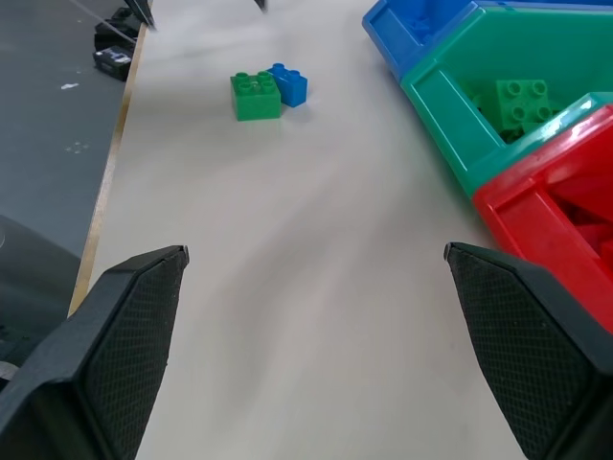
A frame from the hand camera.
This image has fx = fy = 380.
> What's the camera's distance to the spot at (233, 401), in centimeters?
14.1
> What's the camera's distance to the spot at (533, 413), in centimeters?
6.7
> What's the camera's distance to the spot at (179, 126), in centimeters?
25.9
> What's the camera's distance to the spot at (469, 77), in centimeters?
25.7
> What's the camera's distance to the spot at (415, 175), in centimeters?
23.8
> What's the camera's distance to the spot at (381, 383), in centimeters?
14.9
